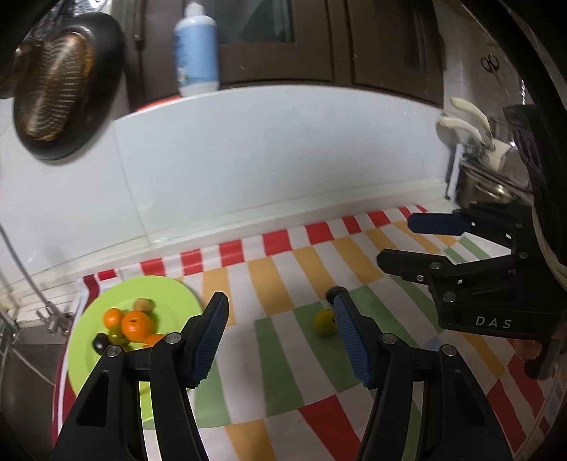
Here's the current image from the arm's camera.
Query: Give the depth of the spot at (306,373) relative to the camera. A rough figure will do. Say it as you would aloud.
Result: Eighteen centimetres
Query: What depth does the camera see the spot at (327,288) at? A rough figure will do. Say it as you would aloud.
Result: Twenty-seven centimetres
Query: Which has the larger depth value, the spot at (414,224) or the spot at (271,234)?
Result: The spot at (271,234)
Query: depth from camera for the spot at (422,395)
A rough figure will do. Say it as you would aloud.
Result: Fourteen centimetres
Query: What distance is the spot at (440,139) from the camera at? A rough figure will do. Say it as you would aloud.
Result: Thirty-nine centimetres
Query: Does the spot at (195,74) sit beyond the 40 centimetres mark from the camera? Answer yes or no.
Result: No
